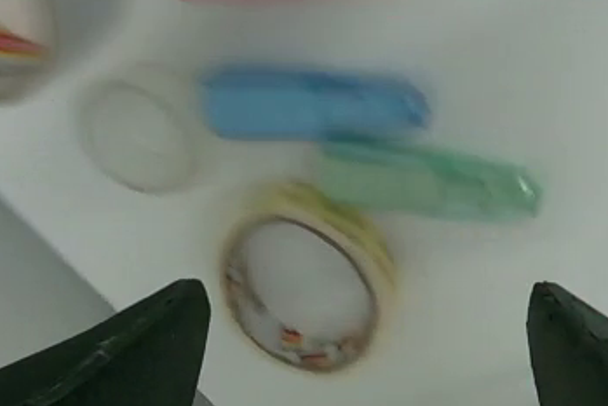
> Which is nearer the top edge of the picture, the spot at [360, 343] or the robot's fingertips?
the robot's fingertips
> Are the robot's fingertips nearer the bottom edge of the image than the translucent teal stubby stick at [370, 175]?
yes
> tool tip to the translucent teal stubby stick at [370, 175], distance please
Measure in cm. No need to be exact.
11 centimeters
